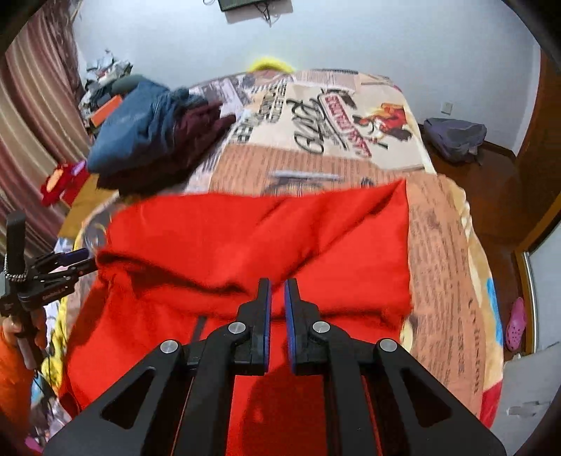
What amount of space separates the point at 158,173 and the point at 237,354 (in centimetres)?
40.8

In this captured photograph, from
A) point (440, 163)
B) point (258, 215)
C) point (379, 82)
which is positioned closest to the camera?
point (258, 215)

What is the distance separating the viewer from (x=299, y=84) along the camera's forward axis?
1.717ft

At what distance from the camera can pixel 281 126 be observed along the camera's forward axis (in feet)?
1.385

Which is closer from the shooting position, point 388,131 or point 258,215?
point 258,215

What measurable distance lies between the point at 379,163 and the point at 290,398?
423 millimetres

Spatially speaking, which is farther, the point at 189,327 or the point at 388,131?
the point at 388,131

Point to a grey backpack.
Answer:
[456,138]

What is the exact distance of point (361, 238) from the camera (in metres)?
0.202

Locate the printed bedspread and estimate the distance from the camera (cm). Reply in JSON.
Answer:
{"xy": [448, 252], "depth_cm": 18.1}

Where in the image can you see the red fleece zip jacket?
(252, 246)

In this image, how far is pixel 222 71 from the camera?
116.6 cm

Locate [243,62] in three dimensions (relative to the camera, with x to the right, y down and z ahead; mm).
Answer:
(-200, -1120, 1101)

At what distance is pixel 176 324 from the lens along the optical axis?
0.196 m

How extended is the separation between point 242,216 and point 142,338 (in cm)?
18.4

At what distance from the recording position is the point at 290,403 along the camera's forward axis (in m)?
0.125

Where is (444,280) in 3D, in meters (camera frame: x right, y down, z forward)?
(0.168, 0.047, 0.161)

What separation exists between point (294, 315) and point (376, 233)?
154 mm

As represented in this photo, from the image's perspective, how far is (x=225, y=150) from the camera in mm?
385

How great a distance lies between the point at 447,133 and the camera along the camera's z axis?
86.1 cm
